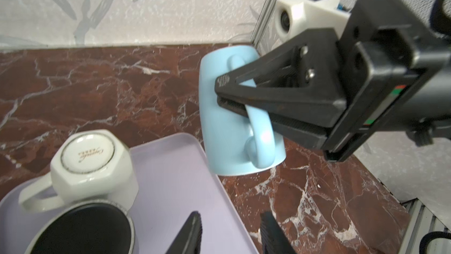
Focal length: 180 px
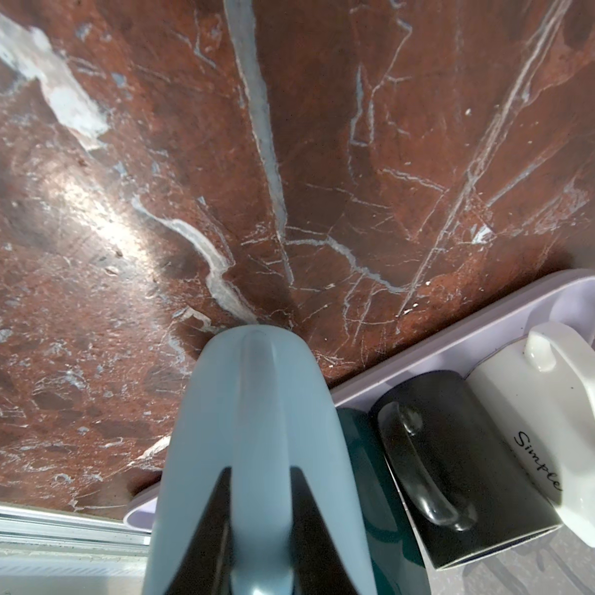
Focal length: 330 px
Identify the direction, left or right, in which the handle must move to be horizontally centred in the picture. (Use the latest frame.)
Left.
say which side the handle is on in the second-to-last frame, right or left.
Left.
